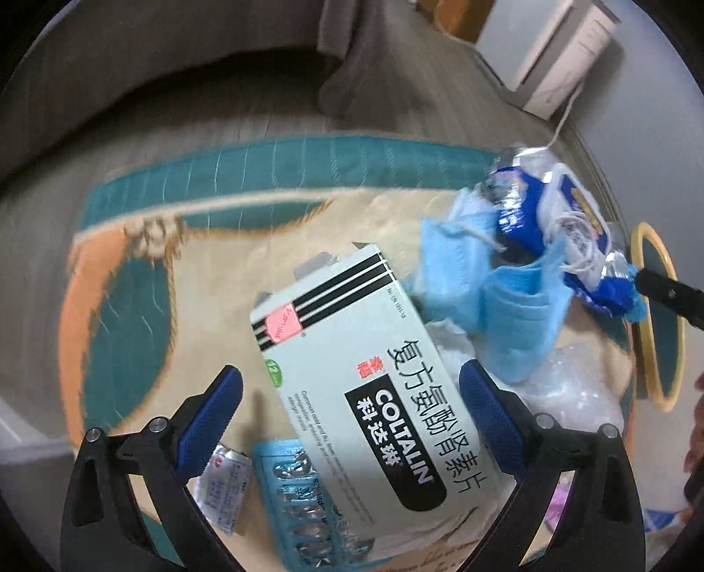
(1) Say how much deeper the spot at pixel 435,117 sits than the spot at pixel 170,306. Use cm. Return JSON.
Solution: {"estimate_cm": 41.6}
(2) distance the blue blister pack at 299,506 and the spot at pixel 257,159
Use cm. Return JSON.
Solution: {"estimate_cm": 23.7}
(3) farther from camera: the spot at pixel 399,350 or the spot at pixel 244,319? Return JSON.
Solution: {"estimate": "spot at pixel 244,319"}
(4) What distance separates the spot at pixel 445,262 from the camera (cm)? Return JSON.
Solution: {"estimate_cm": 13.5}
